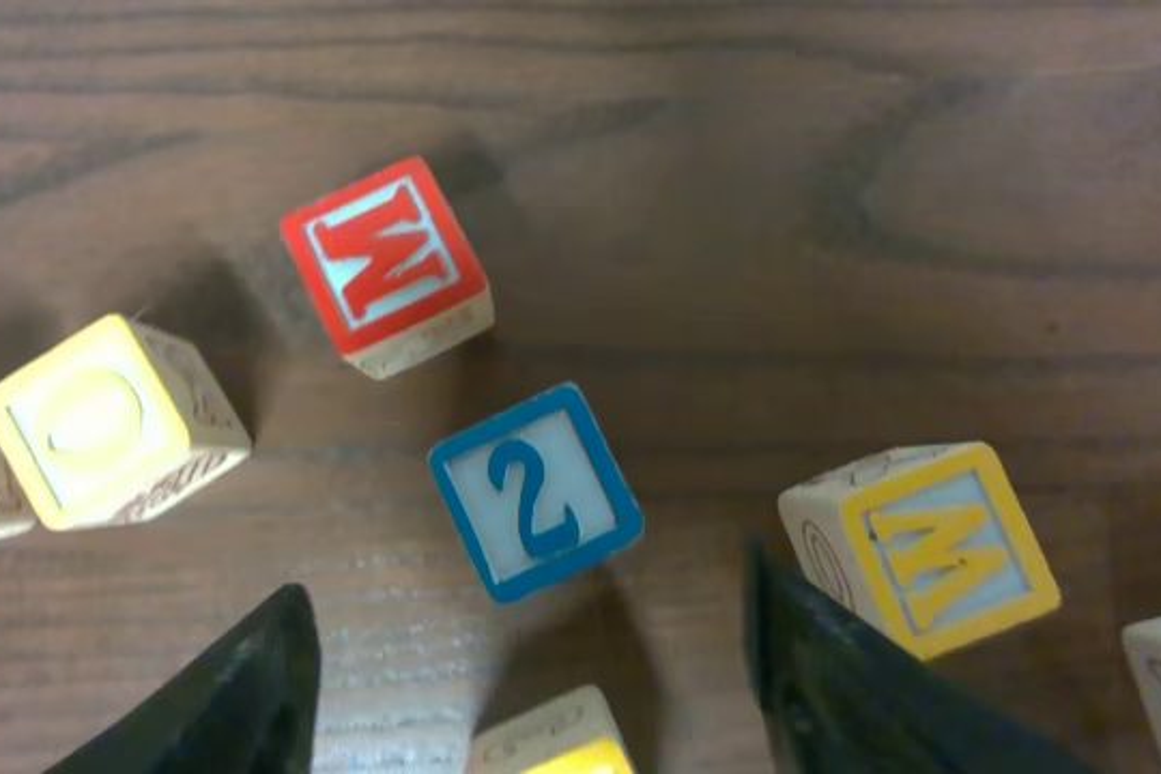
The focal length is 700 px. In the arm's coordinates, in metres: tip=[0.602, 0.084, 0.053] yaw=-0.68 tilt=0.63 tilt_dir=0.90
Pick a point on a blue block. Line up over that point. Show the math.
Blue block: at (527, 474)
Going straight down, the gripper lands at: (515, 600)
Gap right in the image ~ 0.002 m
Gap up in the image ~ 0.025 m
Image right, in the arm's axes = (cos(yaw), sin(yaw)) = (cos(-0.68), sin(-0.68)) = (0.778, -0.629)
Image up, in the arm's axes = (-sin(yaw), cos(yaw)) = (0.629, 0.778)
Move = gap right * image right + gap up * image up = 0.002 * (0.778, -0.629) + 0.025 * (0.629, 0.778) = (0.017, 0.018) m
New position = tip + move = (0.602, 0.084) + (0.017, 0.018) = (0.619, 0.102) m
Length of the move = sqrt(0.017**2 + 0.018**2) = 0.025 m
Lined up before moving (within 0.02 m)? 0.025 >= 0.02, so no
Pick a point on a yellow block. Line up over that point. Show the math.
Yellow block: at (112, 420)
Going straight down, the gripper lands at: (515, 600)
Gap right in the image ~ -0.070 m
Gap up in the image ~ 0.033 m
Image right, in the arm's axes = (cos(yaw), sin(yaw)) = (cos(-0.68), sin(-0.68)) = (0.778, -0.629)
Image up, in the arm's axes = (-sin(yaw), cos(yaw)) = (0.629, 0.778)
Move = gap right * image right + gap up * image up = -0.070 * (0.778, -0.629) + 0.033 * (0.629, 0.778) = (-0.034, 0.070) m
New position = tip + move = (0.602, 0.084) + (-0.034, 0.070) = (0.568, 0.154) m
Length of the move = sqrt((-0.034)**2 + 0.070**2) = 0.078 m
Lined up before moving (within 0.02 m)? 0.078 >= 0.02, so no
